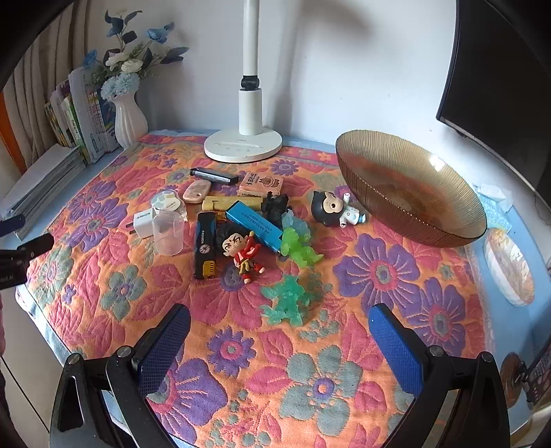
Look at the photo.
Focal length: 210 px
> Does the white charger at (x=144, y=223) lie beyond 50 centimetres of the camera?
no
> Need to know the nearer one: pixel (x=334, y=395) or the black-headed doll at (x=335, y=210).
pixel (x=334, y=395)
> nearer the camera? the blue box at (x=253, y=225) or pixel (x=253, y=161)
the blue box at (x=253, y=225)
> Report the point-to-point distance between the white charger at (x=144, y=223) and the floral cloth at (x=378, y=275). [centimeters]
~28.0 centimetres
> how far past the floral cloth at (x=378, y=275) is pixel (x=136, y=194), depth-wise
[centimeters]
~7.2 centimetres
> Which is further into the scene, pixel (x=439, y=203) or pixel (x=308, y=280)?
pixel (x=439, y=203)
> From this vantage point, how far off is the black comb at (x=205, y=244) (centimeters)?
~21.5 centimetres
